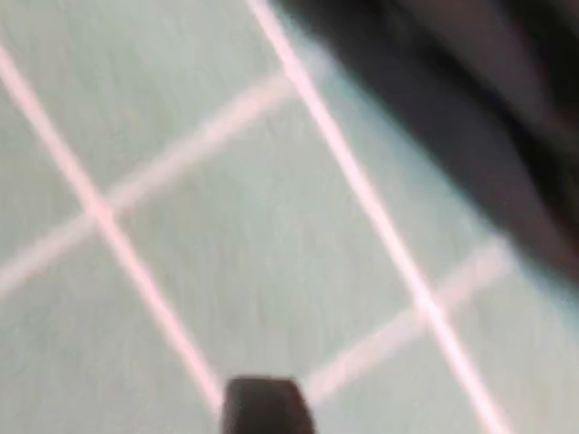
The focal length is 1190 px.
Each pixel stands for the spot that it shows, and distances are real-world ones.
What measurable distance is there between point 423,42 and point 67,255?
0.219 feet

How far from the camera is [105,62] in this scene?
0.579ft

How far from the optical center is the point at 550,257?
216 millimetres

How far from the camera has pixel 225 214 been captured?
0.189 metres

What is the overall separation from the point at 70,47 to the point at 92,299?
1.56 inches

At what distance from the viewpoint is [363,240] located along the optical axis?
7.89 inches

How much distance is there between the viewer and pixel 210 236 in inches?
7.46

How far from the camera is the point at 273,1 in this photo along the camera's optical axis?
0.605ft

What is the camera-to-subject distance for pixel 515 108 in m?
0.205

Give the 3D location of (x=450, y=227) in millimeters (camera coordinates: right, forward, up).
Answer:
(27, 206, -2)

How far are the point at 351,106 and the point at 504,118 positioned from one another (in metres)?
0.028

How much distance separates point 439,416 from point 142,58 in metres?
0.083

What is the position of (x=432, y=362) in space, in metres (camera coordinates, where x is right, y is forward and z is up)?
(0.024, 0.211, -0.025)

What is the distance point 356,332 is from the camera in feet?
0.669

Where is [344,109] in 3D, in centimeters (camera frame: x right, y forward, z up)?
(0.9, 19.3, 1.7)

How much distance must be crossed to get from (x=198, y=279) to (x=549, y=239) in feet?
0.210

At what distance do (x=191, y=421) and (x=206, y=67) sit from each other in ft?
0.191

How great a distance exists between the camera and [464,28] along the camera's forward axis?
0.648 ft
